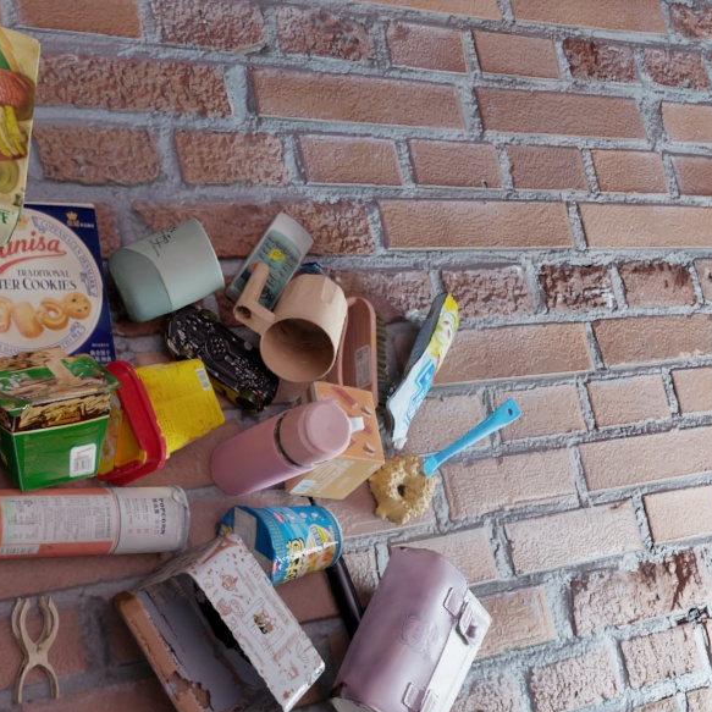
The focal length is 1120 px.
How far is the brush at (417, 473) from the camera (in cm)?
136.3
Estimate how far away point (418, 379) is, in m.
1.32
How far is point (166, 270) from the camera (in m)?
1.16
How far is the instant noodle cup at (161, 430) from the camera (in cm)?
115.2
